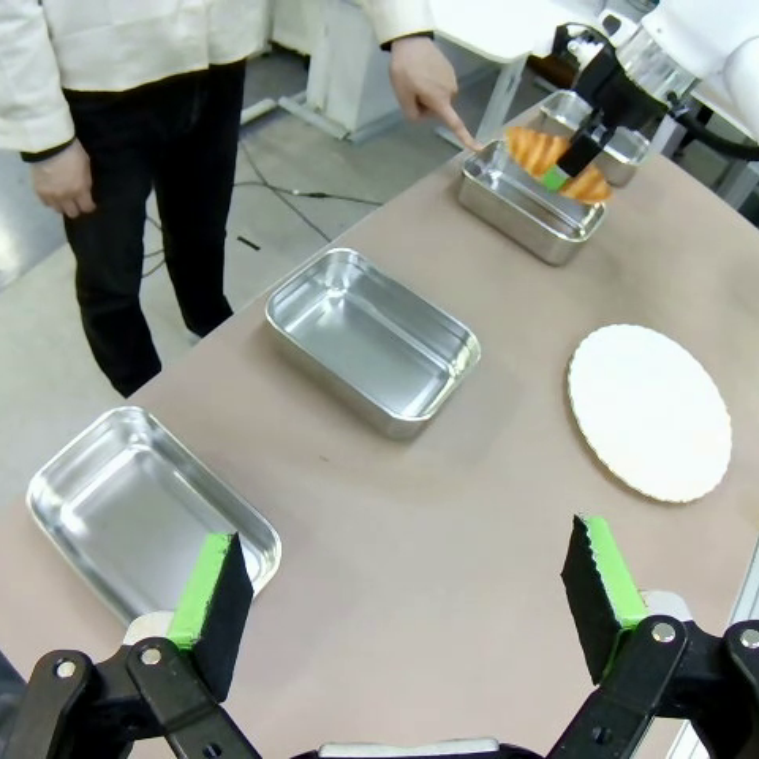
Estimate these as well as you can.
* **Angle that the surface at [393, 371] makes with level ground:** 1 degree
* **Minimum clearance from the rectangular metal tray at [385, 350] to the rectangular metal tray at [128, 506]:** 12.5 cm
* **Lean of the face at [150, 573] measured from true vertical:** 89 degrees
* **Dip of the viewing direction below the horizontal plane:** 57 degrees
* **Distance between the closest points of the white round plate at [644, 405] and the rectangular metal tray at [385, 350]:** 11.6 cm
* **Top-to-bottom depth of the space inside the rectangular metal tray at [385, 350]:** 4.9 cm
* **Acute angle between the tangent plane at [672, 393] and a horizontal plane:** 1 degree
